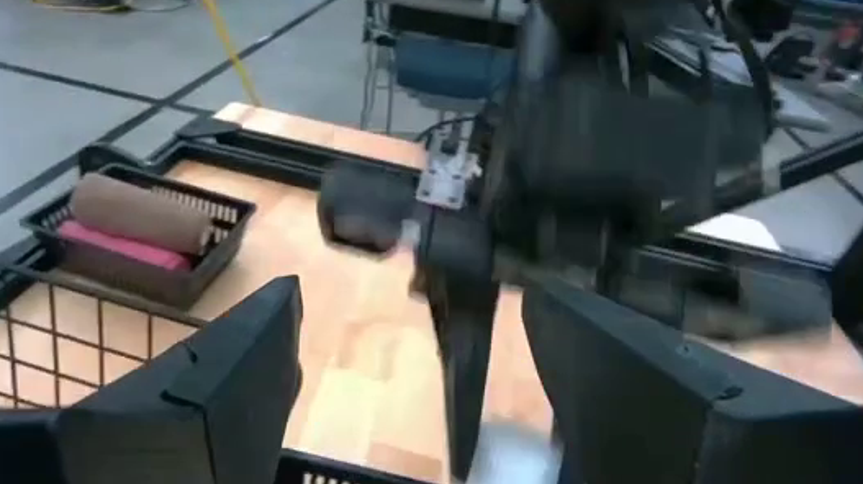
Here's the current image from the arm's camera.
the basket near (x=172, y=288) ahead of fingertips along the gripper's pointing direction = 269 millimetres
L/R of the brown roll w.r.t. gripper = Left
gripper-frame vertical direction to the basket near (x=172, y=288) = Down
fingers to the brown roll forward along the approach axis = 292 millimetres
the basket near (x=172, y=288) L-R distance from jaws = Left 162 millimetres
